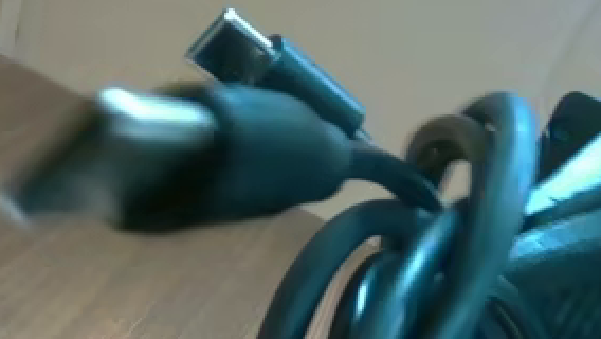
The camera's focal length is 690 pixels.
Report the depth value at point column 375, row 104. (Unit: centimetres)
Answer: 82.4 centimetres or so.
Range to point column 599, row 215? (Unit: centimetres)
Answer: I'd say 13.5 centimetres.
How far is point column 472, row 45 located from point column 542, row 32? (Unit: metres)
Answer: Straight line: 0.072 metres.
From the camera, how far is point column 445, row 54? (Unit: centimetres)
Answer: Looks like 78.1 centimetres.
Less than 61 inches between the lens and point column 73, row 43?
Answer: Yes
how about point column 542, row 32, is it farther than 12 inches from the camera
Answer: Yes
